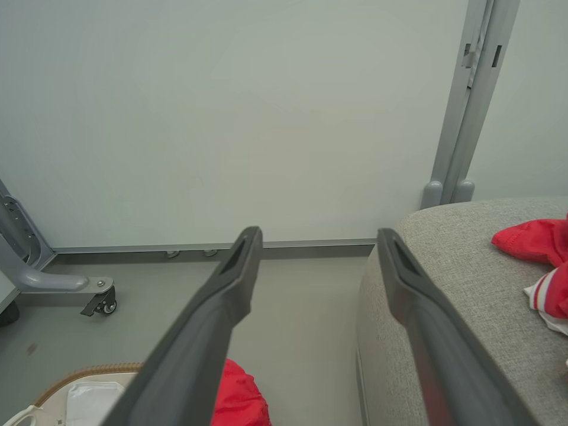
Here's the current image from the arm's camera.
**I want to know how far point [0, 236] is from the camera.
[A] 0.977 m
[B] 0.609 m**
B

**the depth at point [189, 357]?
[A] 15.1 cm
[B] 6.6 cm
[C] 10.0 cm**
B

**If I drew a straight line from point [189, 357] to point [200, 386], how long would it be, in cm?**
0.7 cm

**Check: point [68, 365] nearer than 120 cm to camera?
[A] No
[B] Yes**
B

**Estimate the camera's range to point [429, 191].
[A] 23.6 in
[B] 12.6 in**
A

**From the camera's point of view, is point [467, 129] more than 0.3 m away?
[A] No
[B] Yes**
B

